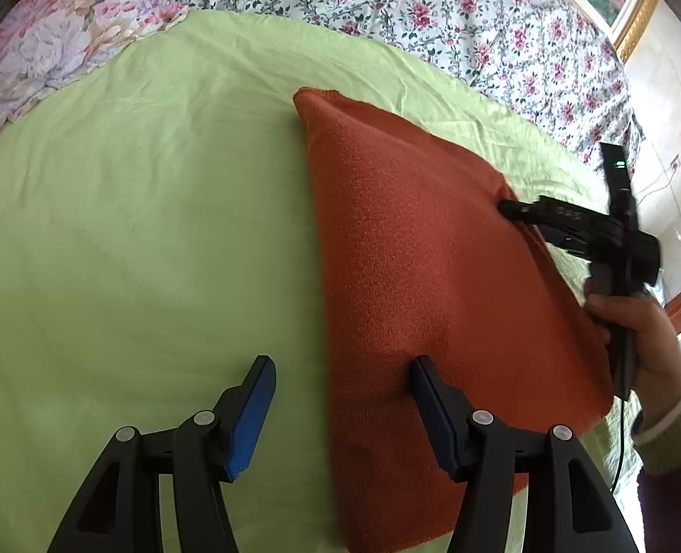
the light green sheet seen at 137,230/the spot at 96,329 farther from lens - The light green sheet seen at 137,230.
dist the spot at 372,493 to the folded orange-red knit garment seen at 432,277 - 105 millimetres.
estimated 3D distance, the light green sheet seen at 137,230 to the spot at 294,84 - 256 millimetres.
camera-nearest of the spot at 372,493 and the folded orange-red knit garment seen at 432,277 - The spot at 372,493.
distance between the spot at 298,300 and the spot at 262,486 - 94 millimetres.
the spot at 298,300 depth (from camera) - 150 millimetres.
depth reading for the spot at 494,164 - 381 millimetres.
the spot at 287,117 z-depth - 246 millimetres.
